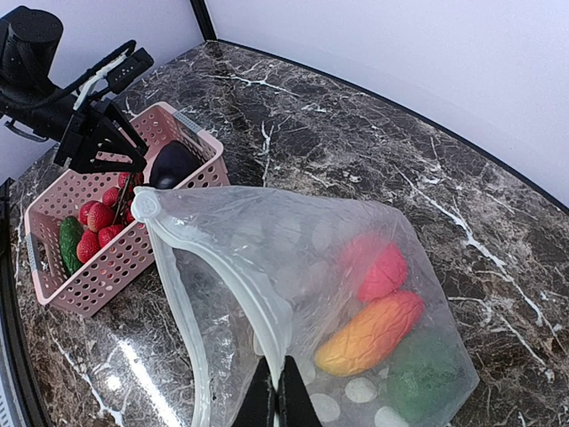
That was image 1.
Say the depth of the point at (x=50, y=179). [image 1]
547 mm

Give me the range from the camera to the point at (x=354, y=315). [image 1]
252 mm

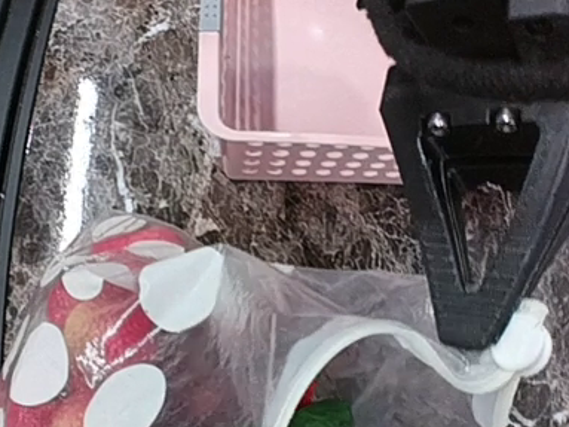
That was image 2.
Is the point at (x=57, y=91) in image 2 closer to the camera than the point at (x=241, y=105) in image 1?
yes

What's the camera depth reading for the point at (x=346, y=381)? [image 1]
239 mm

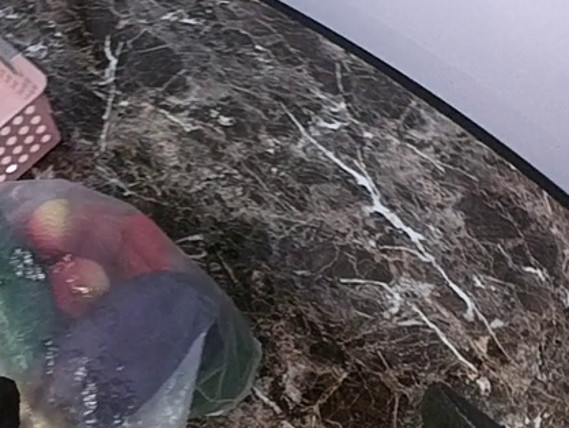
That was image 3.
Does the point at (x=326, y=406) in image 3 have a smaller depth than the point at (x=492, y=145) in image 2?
no

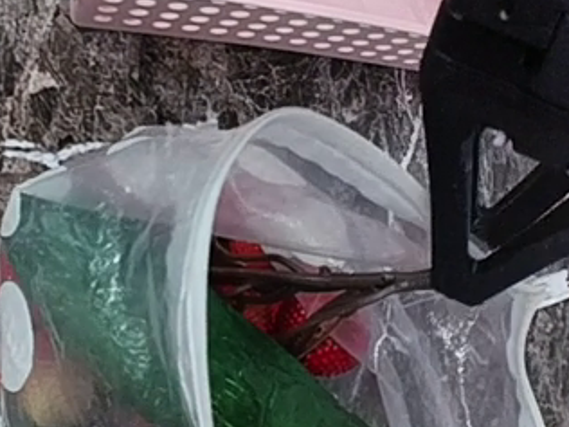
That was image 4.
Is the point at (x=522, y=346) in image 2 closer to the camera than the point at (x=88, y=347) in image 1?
yes

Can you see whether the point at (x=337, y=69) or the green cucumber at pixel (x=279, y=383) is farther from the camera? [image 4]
the point at (x=337, y=69)

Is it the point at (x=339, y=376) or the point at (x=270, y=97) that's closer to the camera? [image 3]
the point at (x=339, y=376)

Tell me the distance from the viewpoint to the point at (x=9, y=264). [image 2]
290 mm

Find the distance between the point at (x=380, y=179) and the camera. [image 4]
165 mm

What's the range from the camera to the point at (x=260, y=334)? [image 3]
367 mm

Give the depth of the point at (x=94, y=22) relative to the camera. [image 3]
507 mm

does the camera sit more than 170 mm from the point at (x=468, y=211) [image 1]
yes

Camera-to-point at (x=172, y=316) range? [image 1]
328 mm

